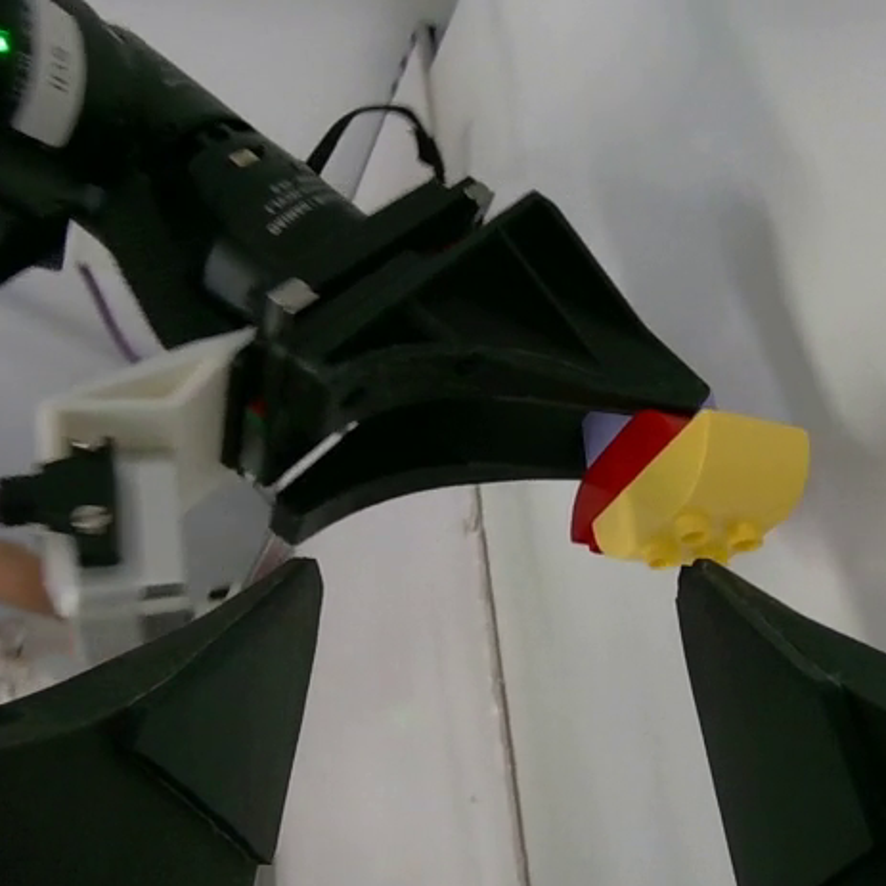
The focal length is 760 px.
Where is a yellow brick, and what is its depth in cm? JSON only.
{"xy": [728, 479], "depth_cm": 18.5}
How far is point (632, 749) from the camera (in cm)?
32.8
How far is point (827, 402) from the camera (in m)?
0.256
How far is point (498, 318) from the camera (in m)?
0.206
